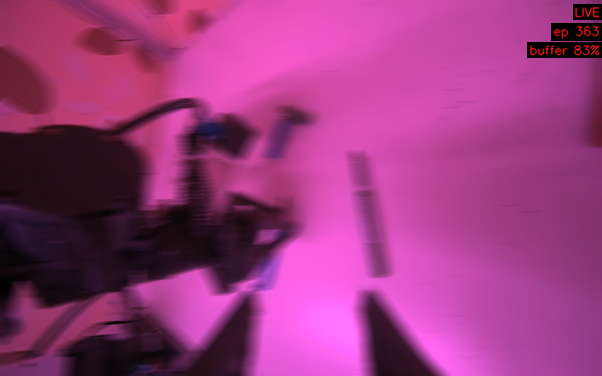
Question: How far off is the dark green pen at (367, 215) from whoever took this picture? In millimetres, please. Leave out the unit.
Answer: 211

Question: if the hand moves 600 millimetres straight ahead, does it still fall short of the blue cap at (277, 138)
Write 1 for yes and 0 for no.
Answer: 0

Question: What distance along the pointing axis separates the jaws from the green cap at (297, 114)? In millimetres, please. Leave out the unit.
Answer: 243

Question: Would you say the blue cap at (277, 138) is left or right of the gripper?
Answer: left

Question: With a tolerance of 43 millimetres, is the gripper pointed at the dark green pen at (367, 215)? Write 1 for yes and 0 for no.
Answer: 0

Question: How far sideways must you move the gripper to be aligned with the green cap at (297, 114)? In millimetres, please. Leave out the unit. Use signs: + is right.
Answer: -12

